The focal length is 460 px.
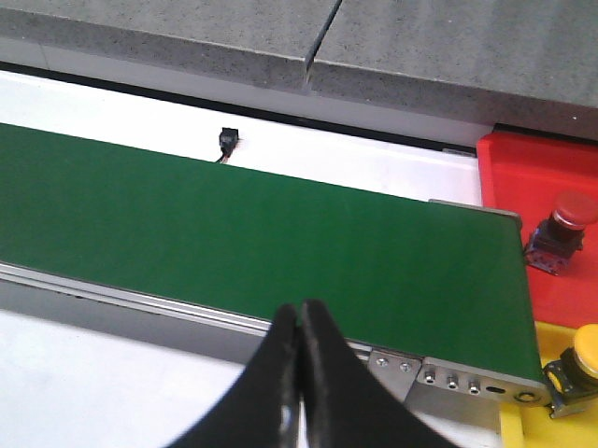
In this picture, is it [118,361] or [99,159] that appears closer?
[118,361]

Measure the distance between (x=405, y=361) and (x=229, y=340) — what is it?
0.12m

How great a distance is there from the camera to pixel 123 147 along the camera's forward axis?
421 millimetres

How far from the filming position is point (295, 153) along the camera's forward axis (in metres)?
0.54

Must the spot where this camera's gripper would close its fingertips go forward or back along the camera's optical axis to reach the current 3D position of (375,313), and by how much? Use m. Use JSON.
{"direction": "forward", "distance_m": 0.198}

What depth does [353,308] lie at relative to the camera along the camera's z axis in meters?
0.32

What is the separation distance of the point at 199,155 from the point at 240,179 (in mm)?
150

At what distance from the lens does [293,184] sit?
39.9 cm

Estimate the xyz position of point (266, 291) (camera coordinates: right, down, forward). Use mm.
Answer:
(-25, 55, 324)

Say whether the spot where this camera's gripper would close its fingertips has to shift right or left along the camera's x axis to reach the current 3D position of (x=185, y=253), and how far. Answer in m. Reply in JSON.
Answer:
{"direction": "left", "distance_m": 0.088}

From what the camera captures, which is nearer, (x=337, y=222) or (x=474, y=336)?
(x=474, y=336)

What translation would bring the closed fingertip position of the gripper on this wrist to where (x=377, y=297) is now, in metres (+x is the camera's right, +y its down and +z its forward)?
(0.052, 0.027, 0.207)

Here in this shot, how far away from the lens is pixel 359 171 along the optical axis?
525 millimetres

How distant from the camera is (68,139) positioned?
425mm

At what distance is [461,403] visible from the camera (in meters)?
0.34

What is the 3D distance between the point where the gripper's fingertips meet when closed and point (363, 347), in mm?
194

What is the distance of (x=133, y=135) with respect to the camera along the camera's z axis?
548 mm

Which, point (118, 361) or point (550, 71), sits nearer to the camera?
point (118, 361)

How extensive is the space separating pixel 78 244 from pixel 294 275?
164 millimetres

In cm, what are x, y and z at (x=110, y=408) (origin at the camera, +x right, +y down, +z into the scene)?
(-13.8, 14.0, 33.3)

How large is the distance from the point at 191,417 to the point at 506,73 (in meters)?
0.46

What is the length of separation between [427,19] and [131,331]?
507 millimetres

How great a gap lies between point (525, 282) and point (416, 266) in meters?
0.08

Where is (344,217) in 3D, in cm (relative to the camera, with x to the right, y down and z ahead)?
(3.4, 0.2, 37.5)

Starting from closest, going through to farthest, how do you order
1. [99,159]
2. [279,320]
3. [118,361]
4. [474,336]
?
[279,320]
[474,336]
[118,361]
[99,159]

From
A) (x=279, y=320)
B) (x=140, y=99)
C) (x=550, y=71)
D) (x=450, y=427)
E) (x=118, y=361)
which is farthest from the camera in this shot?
(x=140, y=99)

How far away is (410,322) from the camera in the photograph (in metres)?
0.31
